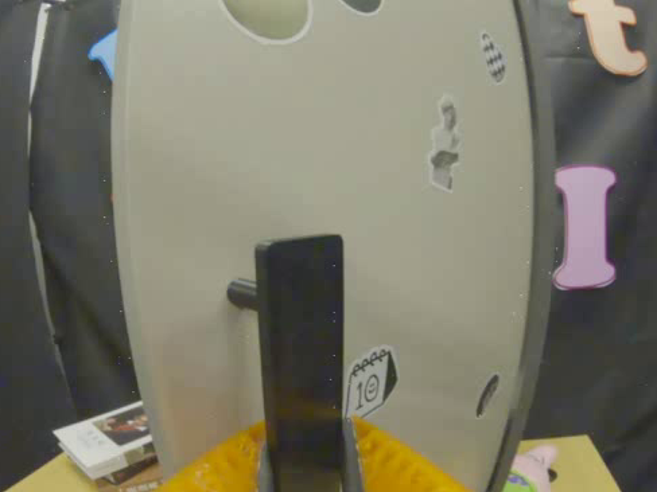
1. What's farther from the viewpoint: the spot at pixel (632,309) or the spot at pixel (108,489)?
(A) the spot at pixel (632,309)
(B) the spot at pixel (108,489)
A
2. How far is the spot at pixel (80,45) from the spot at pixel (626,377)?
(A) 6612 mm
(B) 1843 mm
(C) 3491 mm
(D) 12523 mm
B
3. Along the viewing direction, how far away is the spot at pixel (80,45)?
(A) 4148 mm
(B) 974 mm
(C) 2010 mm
B
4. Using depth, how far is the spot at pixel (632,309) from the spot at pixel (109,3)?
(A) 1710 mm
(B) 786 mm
A
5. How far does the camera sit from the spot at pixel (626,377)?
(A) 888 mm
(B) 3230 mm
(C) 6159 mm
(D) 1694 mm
A
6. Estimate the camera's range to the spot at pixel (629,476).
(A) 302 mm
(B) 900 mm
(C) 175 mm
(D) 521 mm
B
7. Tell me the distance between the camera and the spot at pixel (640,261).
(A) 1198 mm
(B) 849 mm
B
